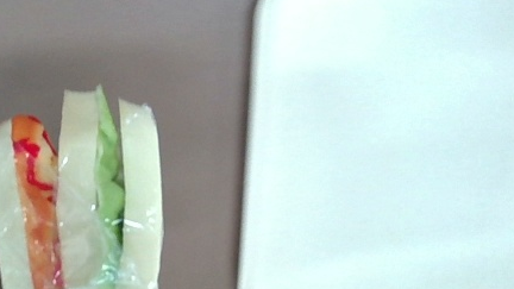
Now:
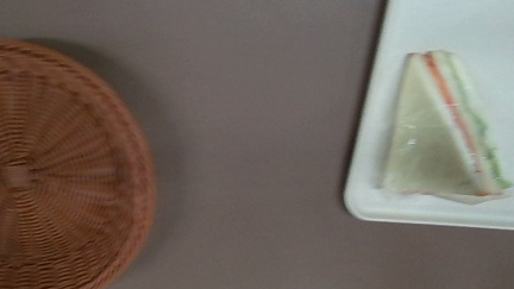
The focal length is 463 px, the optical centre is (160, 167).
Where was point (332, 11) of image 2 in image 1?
[177, 42]
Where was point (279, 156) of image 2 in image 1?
hidden
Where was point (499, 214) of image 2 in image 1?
out of view
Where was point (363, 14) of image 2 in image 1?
[222, 44]
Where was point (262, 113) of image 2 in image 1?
hidden
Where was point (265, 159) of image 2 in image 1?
hidden
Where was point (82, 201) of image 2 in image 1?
out of view
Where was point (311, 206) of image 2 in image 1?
out of view
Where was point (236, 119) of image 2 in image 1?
hidden
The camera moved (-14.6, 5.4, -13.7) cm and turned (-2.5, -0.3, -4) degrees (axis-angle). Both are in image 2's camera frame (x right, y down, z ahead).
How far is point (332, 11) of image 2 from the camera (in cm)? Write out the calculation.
Same point in image 1: (177, 42)
Lens distortion: small
Without the rotation = (177, 42) rotated by (2.5, 0.3, 4) degrees = (189, 22)
Disparity in x = 189 − 332 = -143 px
Pixels from centre = 189 − 160 = 29 px
Depth = (focal length × move right − pixels from centre × move ahead) / disparity = (463 × (-14.6) − 29 × (-13.7)) / (-143) = (-6759.8 − (-397.3)) / (-143) = -6362.5 / (-143) = 44.5 cm
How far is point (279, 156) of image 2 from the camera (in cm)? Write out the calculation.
Same point in image 1: hidden, so can't triangulate
Depth by eye ≈ 49.4 cm
